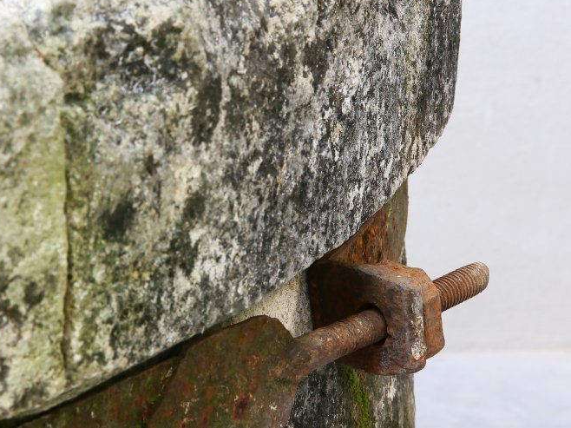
### Judge whether the rusty bolt seen at (386, 316) lies more than 30 centimetres away from the camera.
Yep

### Depth-wise, how much farther is the bolt shaft seen at (372, 325) than the spot at pixel (131, 222)? Use centimeters.
12.3 centimetres

### Camera distance of the bolt thread seen at (462, 284)? Use centimeters.
75.2 centimetres

